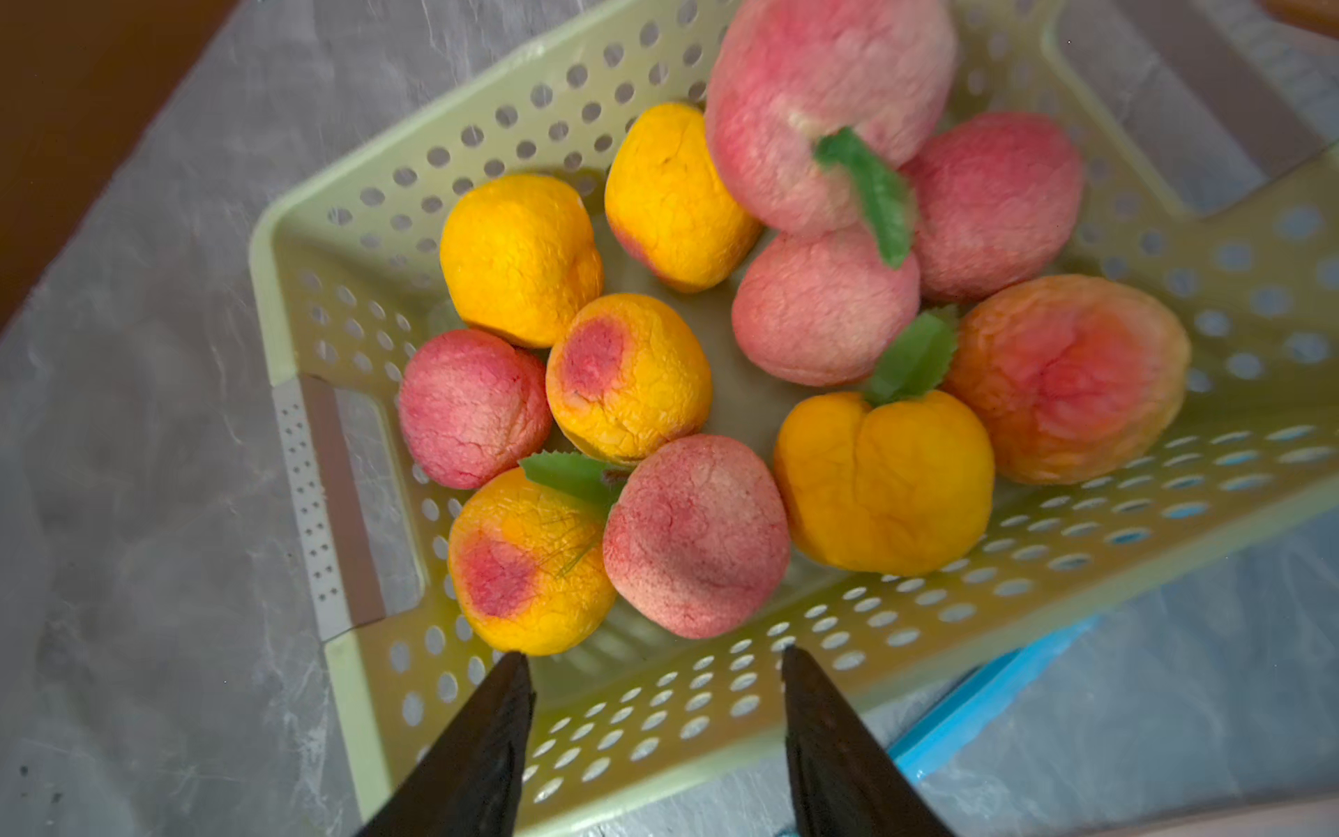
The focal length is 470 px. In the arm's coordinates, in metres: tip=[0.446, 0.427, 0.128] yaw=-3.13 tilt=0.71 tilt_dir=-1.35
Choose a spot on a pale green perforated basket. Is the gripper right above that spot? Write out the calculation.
Pale green perforated basket: at (651, 711)
Where the gripper would land: (685, 629)
Error right in the picture ≈ -0.012 m
Error up in the picture ≈ -0.026 m
Picture right, in the arm's axes = (cos(yaw), sin(yaw)) = (cos(-3.13), sin(-3.13)) = (-1.000, -0.012)
Picture up, in the arm's axes = (-sin(yaw), cos(yaw)) = (0.012, -1.000)
Move = error right × picture right + error up × picture up = -0.012 × (-1.000, -0.012) + (-0.026) × (0.012, -1.000) = (0.012, 0.026) m
Target = tip + move = (0.446, 0.427) + (0.012, 0.026) = (0.458, 0.453) m
Distance to move = √(0.012² + 0.026²) = 0.029 m
Lined up (within 0.02 m)? 0.029 ≥ 0.02, so no
